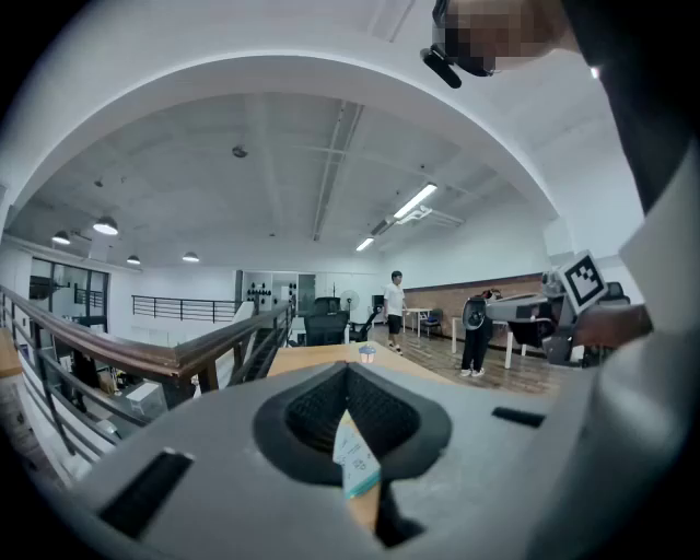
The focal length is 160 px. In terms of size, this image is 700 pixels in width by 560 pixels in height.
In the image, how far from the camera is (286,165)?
252.8 cm

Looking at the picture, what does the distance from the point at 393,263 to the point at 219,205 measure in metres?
5.727

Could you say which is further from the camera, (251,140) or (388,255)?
(388,255)

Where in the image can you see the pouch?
(356,465)

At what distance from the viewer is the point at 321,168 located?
105.99 inches

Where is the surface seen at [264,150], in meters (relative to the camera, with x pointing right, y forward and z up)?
(-1.354, 2.081, 2.090)

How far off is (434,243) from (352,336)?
3407 mm

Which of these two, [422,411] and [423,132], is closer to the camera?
[422,411]

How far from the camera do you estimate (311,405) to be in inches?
2.59

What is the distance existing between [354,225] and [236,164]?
3.471 m

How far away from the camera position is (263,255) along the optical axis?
5.080 meters

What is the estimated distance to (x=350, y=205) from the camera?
384.8 cm

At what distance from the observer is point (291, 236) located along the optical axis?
17.803 ft

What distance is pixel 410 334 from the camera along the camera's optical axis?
457.5cm

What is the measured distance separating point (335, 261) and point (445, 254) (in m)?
3.498

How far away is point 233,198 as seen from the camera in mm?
3131

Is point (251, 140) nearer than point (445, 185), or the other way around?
point (251, 140)

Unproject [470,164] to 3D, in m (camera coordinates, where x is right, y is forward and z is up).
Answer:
(2.125, 2.123, 2.006)
